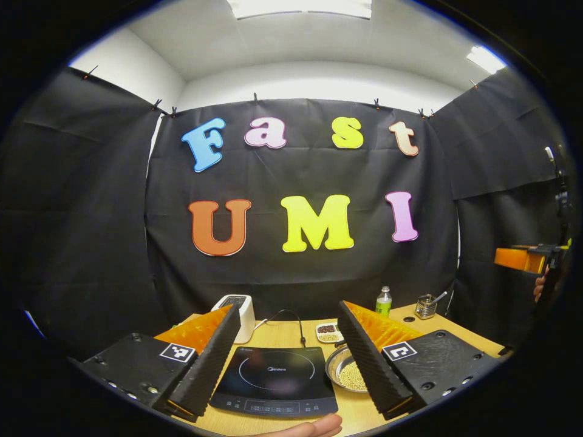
(1) What's the distance to the spot at pixel column 146, row 263 from the camera position? Reply in plain English.
Solution: Along the camera's viewing axis, the spot at pixel column 146, row 263 is 73.5 centimetres out.
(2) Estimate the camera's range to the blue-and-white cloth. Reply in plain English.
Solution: I don't see the blue-and-white cloth anywhere in the frame.
(3) Give me the depth of the spot at pixel column 183, row 95. Reply in plain English.
Solution: The distance between the lens and the spot at pixel column 183, row 95 is 113.5 centimetres.
(4) Find the green-labelled bottle. Give the pixel, then the depth in cm.
Solution: column 383, row 301, 59.2 centimetres
(5) I'd like the distance from the camera to the counter near column 294, row 332. Reply in plain English.
Solution: The range from the camera to the counter near column 294, row 332 is 63.0 centimetres.
(6) Along the viewing direction, how far away is the small divided dish? Reply in plain English.
Solution: The depth at the small divided dish is 60.6 centimetres.
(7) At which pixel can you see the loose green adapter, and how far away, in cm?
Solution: No loose green adapter in view, so I can't say.
